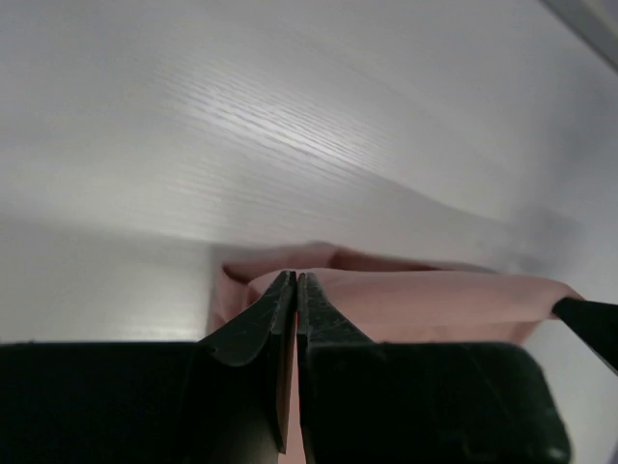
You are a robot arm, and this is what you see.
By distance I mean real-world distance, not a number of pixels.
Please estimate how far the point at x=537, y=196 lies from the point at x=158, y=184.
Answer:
Approx. 33.4 centimetres.
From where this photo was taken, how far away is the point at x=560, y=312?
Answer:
Approx. 28.7 centimetres.
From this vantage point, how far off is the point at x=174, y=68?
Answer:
Approx. 19.6 centimetres.
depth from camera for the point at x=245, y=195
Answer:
Approx. 23.0 centimetres.
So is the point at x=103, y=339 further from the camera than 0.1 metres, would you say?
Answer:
Yes.
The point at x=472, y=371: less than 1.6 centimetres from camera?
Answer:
No.
